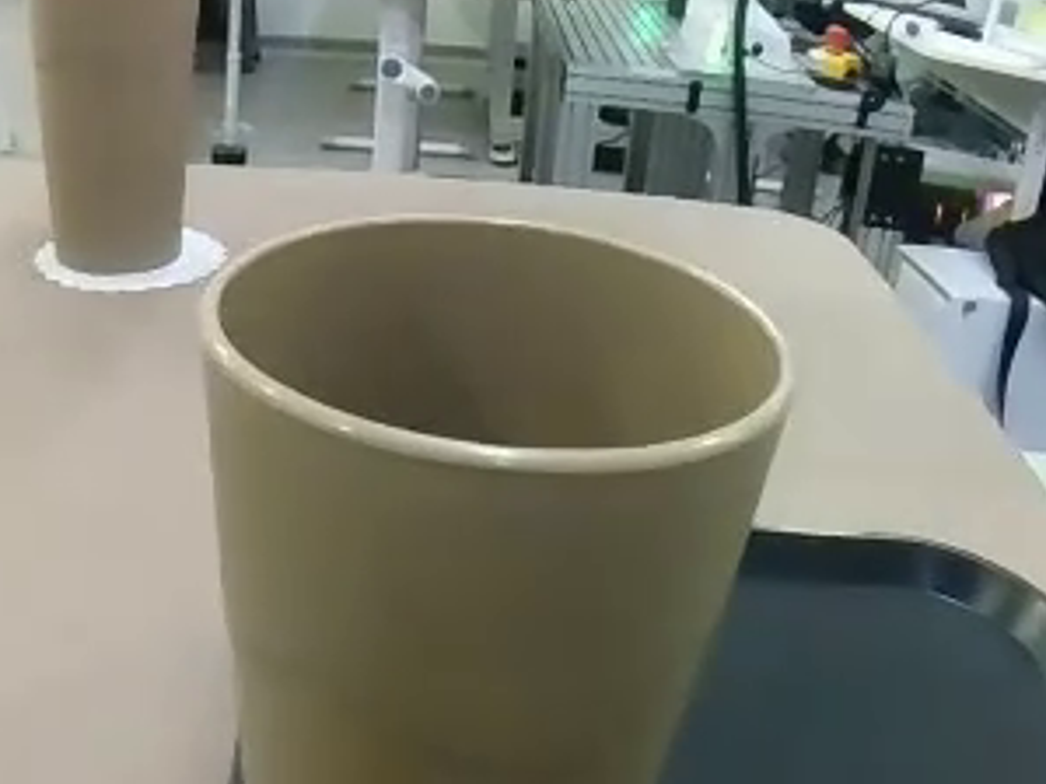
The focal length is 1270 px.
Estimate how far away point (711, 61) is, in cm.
194.1
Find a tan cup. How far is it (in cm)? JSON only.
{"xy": [526, 659], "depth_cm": 16.3}
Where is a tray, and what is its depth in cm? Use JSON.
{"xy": [914, 757], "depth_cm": 33.6}
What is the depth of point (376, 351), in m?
0.220
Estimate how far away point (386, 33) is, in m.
2.000
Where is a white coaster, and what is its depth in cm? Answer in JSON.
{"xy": [162, 278], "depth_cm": 61.2}
